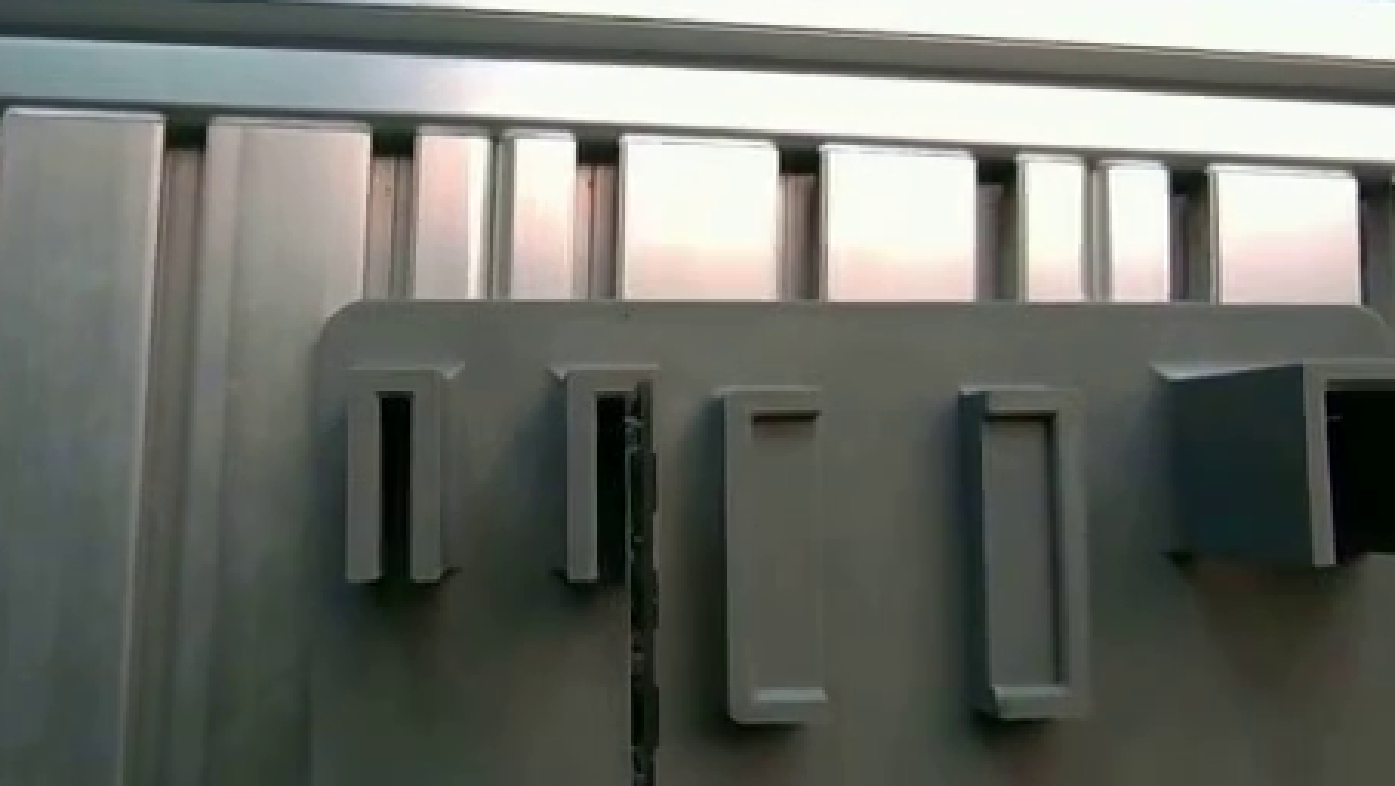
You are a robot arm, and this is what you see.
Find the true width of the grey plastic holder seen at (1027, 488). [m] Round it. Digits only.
0.02

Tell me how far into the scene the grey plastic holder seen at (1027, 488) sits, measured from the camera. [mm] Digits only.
219

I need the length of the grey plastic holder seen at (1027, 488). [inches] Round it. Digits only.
2

